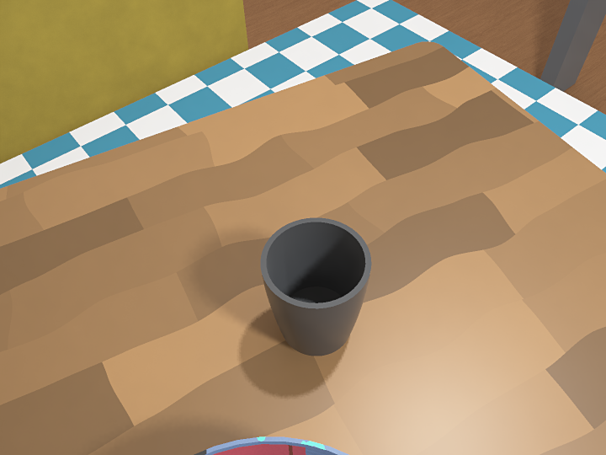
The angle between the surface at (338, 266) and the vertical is 6°.
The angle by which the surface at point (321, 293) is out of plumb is 90°.
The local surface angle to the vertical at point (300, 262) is 6°.
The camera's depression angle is 51°.
